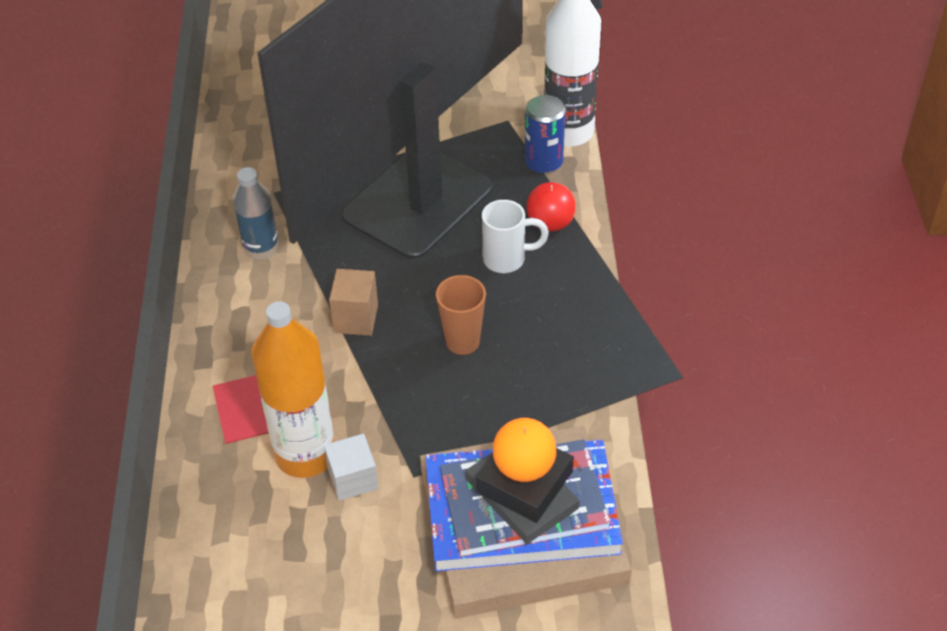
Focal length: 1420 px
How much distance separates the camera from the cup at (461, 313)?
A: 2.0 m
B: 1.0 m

A

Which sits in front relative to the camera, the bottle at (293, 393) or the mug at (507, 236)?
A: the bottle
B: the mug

A

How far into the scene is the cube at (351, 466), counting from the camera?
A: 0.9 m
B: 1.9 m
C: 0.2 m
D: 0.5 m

B

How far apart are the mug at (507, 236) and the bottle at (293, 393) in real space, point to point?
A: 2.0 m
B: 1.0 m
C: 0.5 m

C

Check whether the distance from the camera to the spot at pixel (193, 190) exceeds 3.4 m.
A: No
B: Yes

A

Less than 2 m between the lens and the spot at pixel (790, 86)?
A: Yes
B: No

B

